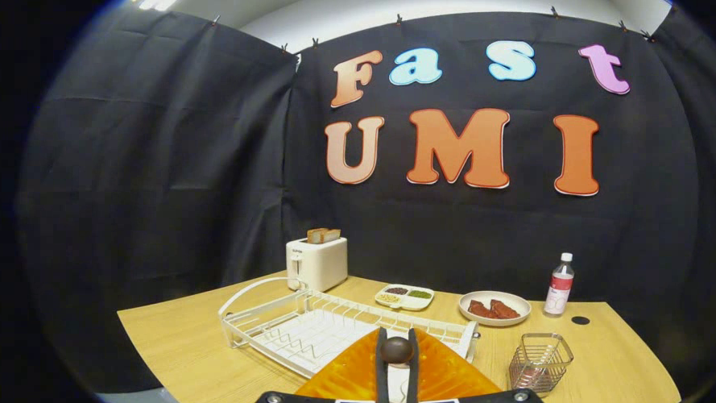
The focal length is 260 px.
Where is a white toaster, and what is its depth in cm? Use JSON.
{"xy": [316, 263], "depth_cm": 67.2}
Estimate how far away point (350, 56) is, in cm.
100.4
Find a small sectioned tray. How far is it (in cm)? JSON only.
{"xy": [405, 296], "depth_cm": 69.8}
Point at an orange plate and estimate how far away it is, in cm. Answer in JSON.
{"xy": [349, 380], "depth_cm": 8.9}
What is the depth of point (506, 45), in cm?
70.8
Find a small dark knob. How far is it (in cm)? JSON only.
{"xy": [396, 349], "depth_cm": 11.0}
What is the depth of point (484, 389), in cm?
7.8
